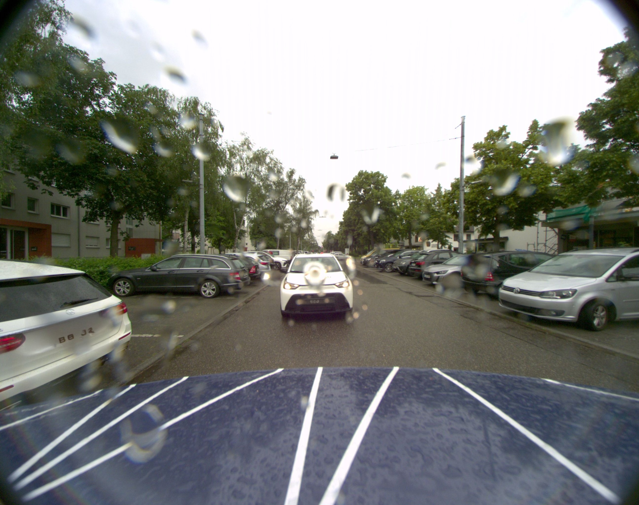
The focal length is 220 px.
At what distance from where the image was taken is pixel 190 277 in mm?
7366

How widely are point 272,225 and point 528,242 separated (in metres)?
32.3

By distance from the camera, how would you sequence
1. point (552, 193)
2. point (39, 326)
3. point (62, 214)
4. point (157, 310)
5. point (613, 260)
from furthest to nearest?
1. point (62, 214)
2. point (552, 193)
3. point (157, 310)
4. point (613, 260)
5. point (39, 326)

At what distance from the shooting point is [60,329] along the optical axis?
2.25 meters

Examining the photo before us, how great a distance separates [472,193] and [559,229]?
9.56 m

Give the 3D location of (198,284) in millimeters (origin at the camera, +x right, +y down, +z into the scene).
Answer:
(-4026, 955, 7362)

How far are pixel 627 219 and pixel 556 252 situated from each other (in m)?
6.37

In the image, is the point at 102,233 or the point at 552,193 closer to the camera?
the point at 552,193

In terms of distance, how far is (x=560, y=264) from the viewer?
580 centimetres

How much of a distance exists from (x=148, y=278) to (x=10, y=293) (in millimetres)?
5912

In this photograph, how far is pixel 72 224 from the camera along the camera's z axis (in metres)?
21.7

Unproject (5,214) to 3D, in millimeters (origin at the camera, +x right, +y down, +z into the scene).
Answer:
(-22460, -2897, 15978)

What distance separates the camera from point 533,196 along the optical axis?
49.1ft

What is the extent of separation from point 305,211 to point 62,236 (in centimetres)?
2904

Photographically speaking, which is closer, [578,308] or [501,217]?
[578,308]

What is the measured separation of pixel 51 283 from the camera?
2.63 metres

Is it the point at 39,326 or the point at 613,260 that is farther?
the point at 613,260

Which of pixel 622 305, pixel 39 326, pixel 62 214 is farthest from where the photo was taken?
pixel 62 214

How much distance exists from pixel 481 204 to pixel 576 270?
11.8 meters

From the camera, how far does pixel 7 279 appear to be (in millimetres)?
2553

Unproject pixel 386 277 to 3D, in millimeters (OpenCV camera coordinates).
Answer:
(4451, 1486, 15185)

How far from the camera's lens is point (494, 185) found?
17.4 metres

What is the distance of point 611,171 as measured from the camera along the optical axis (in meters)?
9.14
